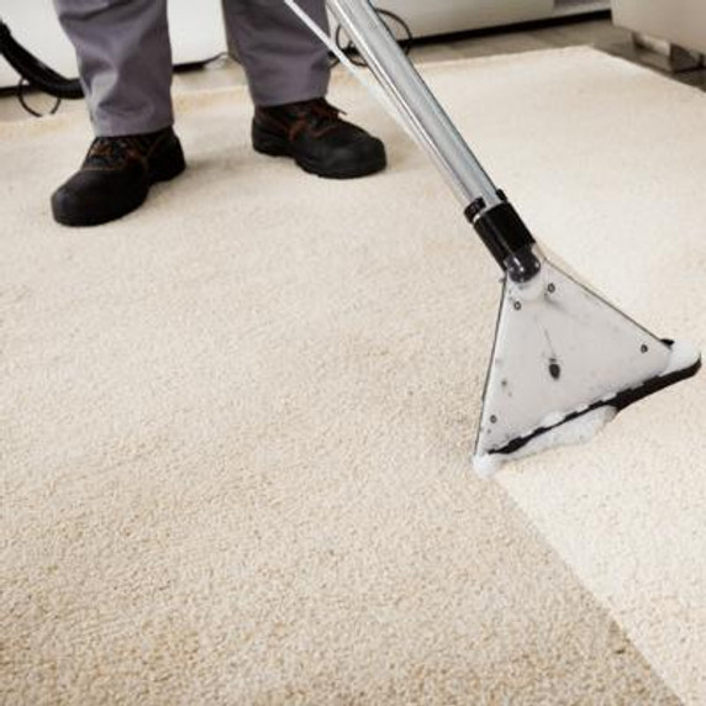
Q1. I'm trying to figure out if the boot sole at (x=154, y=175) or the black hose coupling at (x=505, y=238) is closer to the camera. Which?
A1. The black hose coupling

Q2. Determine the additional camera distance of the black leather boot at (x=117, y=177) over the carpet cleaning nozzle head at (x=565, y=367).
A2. 0.69 m

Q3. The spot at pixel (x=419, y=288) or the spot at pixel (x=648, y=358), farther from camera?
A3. The spot at pixel (x=419, y=288)

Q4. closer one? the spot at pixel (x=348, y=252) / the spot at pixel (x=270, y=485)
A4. The spot at pixel (x=270, y=485)

